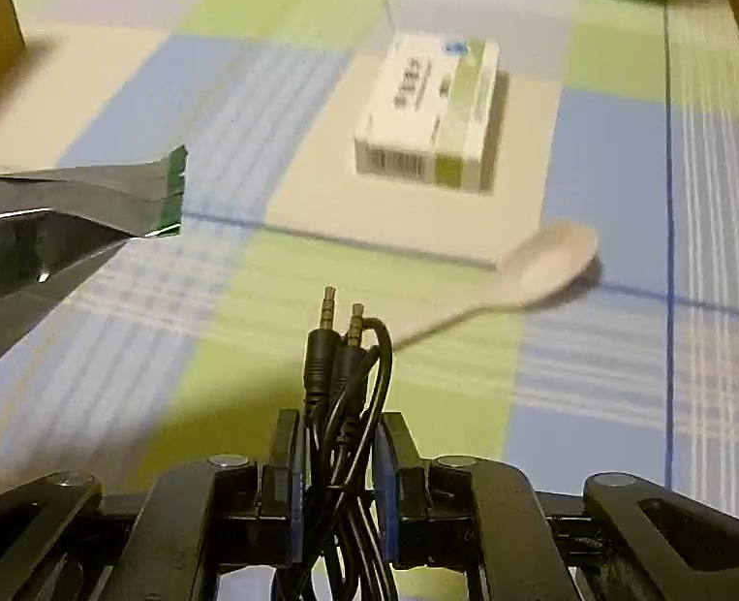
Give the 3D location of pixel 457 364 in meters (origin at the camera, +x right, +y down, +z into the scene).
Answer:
(0.041, 0.030, 0.337)

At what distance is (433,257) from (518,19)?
0.846 ft

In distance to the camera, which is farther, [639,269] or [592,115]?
[592,115]

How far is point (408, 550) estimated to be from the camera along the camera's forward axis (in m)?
0.097

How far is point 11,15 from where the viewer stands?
0.475 metres

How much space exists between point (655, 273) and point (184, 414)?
0.824 ft

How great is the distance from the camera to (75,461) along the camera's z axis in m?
0.301

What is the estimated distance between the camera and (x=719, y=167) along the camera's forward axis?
422 millimetres

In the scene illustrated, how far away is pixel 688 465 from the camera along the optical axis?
0.300 meters

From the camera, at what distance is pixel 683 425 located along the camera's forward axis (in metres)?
0.314

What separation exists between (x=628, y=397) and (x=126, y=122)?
0.348 m

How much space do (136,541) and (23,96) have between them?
19.23 inches

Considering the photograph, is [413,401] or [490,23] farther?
[490,23]

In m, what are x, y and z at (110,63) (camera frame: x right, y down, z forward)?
(-0.191, -0.174, 0.493)

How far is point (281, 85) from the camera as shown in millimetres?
471

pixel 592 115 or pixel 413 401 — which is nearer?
pixel 413 401

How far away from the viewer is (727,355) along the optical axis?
33.7cm

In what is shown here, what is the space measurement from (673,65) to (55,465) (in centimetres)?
48.5

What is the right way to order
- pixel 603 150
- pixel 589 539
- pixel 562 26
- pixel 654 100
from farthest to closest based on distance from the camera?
pixel 562 26 → pixel 654 100 → pixel 603 150 → pixel 589 539

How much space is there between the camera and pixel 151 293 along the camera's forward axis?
1.192 feet

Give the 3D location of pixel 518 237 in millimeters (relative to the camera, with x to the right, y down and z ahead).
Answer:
(81, -34, 386)

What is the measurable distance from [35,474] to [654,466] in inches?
10.85

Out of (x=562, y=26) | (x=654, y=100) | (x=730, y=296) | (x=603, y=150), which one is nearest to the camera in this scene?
(x=730, y=296)
